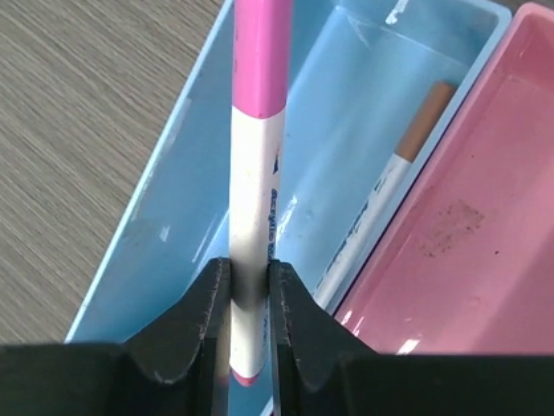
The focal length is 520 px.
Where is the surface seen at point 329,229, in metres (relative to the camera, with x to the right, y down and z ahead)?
(0.021, 0.009, 0.215)

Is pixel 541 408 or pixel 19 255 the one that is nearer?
pixel 541 408

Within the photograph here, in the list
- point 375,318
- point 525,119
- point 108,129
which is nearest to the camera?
point 525,119

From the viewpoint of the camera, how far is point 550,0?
188 millimetres

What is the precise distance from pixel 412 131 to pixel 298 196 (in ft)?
0.177

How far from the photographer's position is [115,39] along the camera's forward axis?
247 millimetres

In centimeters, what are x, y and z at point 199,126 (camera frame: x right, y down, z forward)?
(-2.6, -2.7, 17.1)

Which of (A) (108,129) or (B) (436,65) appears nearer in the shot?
(B) (436,65)

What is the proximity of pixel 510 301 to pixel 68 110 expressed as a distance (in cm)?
21.9

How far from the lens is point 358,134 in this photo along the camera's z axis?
21.0 cm

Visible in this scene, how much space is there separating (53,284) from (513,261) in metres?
0.218

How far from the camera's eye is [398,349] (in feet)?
0.684

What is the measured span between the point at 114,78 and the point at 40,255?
3.98 inches

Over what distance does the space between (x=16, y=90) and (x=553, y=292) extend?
26.6 centimetres

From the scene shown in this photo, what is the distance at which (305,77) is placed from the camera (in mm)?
216

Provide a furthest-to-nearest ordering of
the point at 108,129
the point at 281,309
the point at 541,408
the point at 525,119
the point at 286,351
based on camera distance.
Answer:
the point at 108,129 → the point at 525,119 → the point at 281,309 → the point at 286,351 → the point at 541,408

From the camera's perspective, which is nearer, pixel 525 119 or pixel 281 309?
pixel 281 309

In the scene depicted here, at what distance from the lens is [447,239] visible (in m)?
0.200

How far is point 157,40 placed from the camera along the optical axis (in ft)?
0.786

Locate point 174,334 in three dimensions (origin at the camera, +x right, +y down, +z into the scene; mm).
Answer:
(-18, 22, 89)

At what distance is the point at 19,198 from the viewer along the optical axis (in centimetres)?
27.2

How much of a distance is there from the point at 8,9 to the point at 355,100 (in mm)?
191

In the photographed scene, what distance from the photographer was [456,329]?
0.201 m
